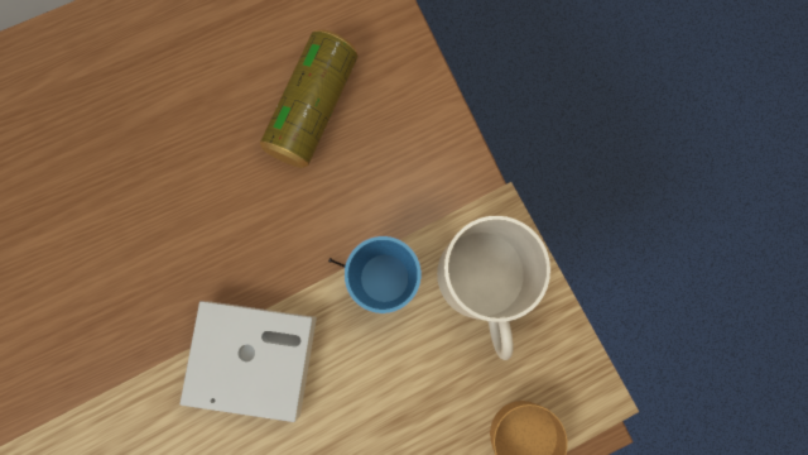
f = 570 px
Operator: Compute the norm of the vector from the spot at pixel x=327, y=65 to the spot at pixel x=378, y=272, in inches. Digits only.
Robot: 8
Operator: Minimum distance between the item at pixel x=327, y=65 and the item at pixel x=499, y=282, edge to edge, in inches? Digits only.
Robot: 6
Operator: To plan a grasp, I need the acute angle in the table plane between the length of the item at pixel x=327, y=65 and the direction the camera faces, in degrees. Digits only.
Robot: 19
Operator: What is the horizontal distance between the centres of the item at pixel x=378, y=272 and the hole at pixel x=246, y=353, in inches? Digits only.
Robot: 6
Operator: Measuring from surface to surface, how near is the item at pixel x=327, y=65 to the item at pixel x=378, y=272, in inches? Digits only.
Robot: 4
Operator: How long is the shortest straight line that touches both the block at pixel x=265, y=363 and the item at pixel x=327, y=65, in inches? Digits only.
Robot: 6
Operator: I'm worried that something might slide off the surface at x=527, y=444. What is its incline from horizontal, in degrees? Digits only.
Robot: 0
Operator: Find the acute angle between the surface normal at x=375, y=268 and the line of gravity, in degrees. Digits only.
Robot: 1
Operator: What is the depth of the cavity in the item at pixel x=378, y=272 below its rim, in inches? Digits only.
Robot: 3
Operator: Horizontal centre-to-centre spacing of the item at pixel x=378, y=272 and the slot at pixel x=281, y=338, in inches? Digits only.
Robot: 5
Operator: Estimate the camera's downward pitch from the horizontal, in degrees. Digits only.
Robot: 82
